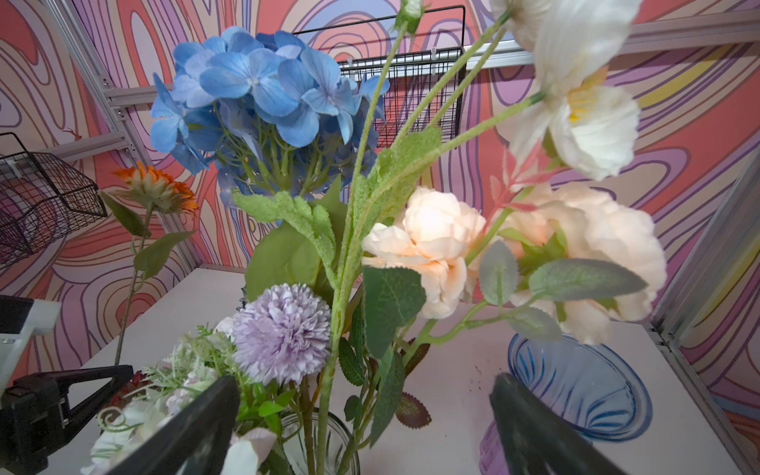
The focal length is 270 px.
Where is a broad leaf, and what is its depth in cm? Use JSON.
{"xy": [568, 279], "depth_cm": 12.1}
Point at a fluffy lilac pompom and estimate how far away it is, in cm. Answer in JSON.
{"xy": [281, 330], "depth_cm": 15.4}
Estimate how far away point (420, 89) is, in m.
0.464
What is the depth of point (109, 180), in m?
0.658
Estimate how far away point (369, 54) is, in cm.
46.3
